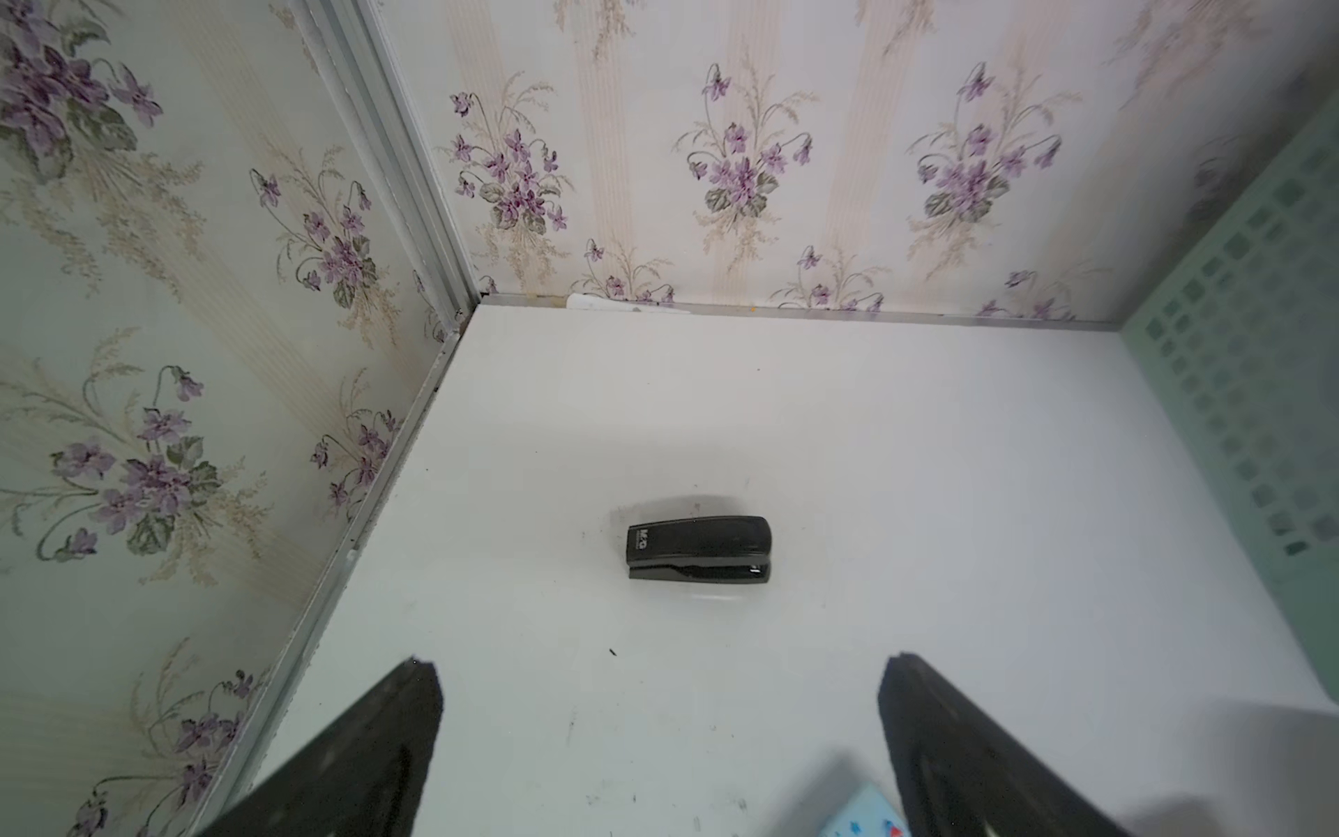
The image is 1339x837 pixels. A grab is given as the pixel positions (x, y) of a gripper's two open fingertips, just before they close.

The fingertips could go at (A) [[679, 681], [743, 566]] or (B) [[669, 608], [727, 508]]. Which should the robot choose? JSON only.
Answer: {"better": "B", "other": "finger_hits_object"}

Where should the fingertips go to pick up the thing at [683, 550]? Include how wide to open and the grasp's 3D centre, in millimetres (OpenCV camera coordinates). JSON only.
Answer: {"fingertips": [[696, 512], [709, 604]], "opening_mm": 65, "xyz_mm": [30, 97, 340]}

